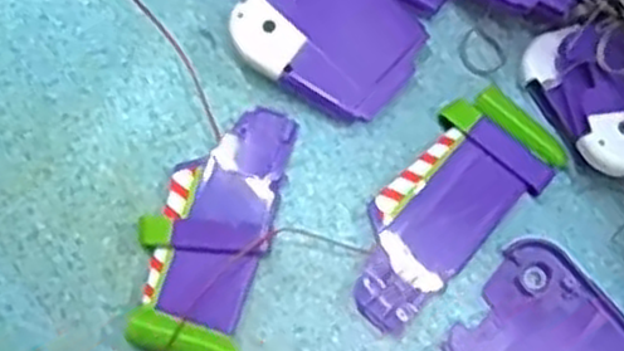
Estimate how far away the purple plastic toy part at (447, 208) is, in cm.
32.0
